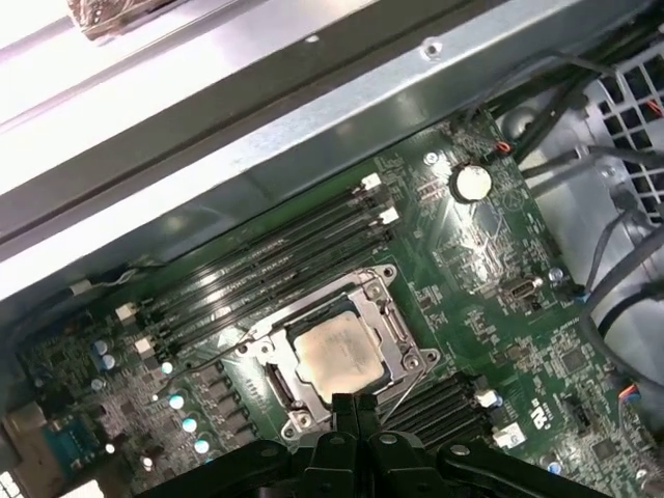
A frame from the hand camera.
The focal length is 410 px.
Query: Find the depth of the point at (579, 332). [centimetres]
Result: 24.4cm.
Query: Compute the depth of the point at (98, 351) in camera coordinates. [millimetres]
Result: 225mm or so.
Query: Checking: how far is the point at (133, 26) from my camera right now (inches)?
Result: Somewhere near 9.8in.
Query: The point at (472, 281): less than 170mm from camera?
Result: No
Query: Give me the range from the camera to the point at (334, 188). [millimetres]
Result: It's roughly 233mm from the lens.
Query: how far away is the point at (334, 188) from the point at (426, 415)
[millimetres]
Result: Estimated: 141mm.
